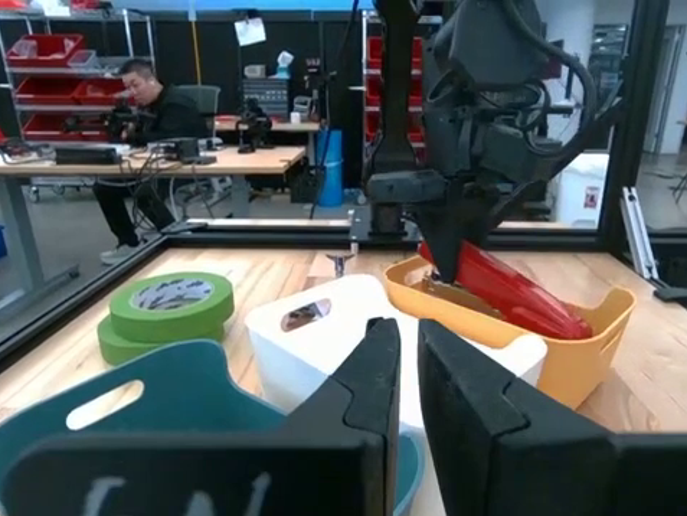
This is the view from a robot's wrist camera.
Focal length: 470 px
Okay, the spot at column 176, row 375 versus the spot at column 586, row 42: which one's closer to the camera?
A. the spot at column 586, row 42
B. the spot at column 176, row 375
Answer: B. the spot at column 176, row 375
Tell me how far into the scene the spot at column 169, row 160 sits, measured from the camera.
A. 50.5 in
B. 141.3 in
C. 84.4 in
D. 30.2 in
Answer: C. 84.4 in
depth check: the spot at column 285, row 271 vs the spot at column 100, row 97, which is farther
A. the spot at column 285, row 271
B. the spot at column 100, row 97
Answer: B. the spot at column 100, row 97
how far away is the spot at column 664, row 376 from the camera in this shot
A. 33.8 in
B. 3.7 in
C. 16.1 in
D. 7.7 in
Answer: C. 16.1 in
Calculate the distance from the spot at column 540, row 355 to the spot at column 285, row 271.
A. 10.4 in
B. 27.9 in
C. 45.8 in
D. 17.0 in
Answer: D. 17.0 in
